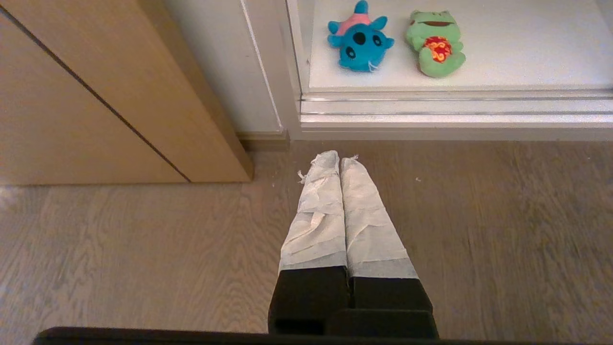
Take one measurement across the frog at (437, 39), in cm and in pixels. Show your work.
True size ≈ 11.8 cm
Opposite edges: (415, 50), (459, 30)
Size in the image = √((459 − 415)² + (50 − 30)²) = 48 px
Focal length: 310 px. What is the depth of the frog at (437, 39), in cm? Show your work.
Depth = focal length × true size ÷ size in the image = 310 × 11.8 ÷ 48 = 76.2 cm
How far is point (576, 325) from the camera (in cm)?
62.8
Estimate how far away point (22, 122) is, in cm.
55.5
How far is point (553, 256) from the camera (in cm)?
68.6
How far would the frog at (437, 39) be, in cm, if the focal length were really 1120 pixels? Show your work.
Depth = focal length × true size ÷ size in the image = 1120 × 11.8 ÷ 48 = 275.3 cm
